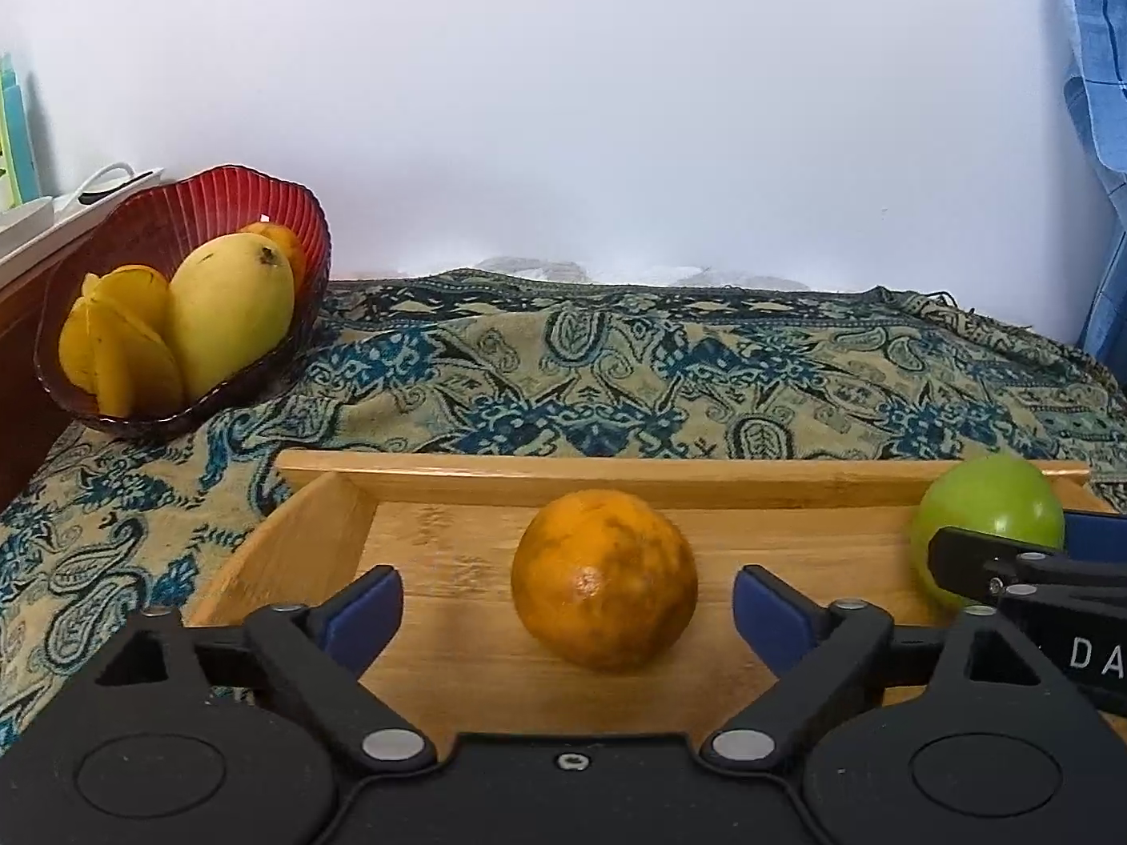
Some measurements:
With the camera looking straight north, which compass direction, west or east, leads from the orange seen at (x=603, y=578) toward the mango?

west

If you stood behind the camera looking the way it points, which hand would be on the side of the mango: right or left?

left

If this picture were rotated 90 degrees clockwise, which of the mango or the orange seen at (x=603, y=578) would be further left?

the orange

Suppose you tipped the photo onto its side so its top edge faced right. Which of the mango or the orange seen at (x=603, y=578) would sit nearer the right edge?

the mango

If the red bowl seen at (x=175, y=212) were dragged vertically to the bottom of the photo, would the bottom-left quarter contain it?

yes

